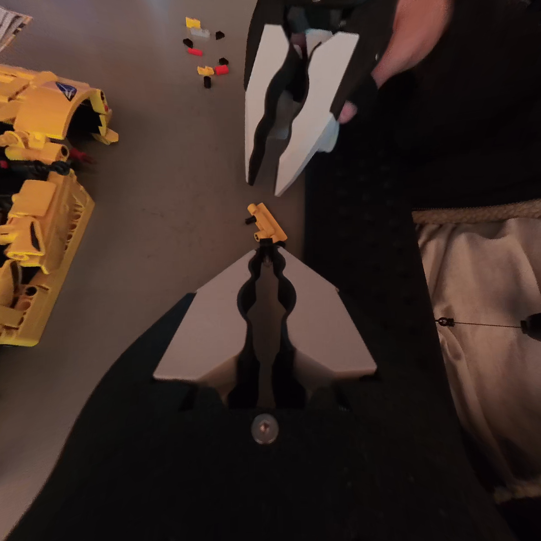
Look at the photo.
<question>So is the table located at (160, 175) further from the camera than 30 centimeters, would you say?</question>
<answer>No.</answer>
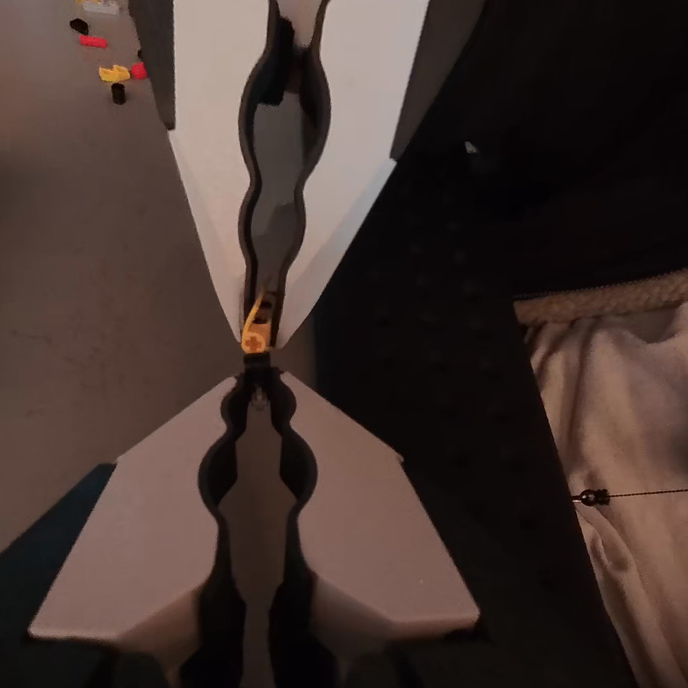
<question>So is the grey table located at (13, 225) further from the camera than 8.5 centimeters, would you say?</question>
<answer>Yes.</answer>
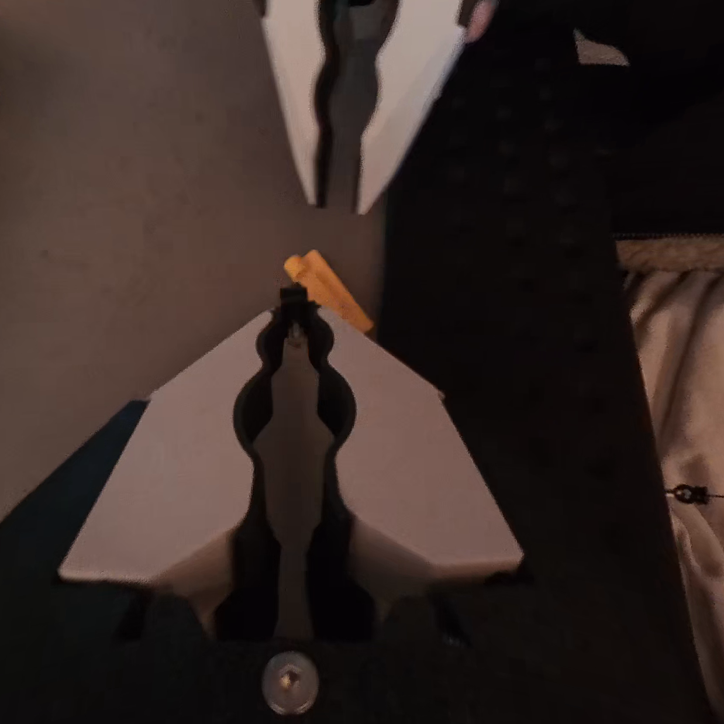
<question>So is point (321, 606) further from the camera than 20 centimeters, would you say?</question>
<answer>No.</answer>
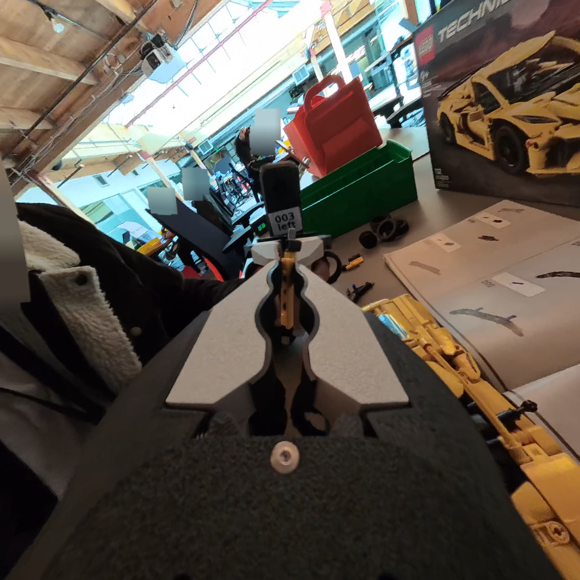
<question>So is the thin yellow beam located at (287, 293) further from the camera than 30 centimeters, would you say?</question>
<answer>No.</answer>
